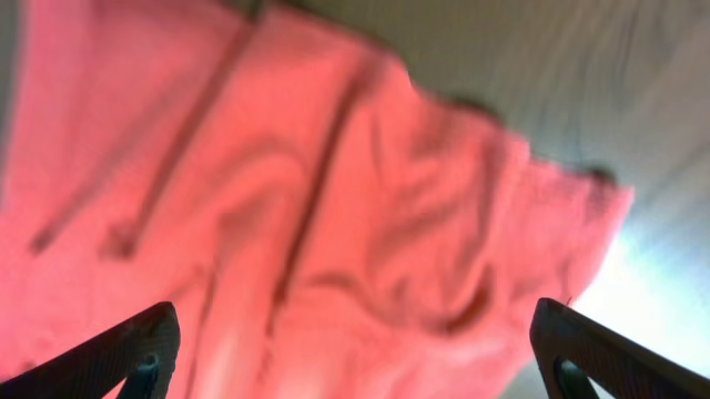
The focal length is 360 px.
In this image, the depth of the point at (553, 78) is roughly 0.194 meters.
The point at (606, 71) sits 0.191 meters from the camera.
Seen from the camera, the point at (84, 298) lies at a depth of 0.278 meters.
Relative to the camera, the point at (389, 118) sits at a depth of 0.210 meters.
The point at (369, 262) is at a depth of 0.243 meters.
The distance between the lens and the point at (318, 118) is 0.214 meters.
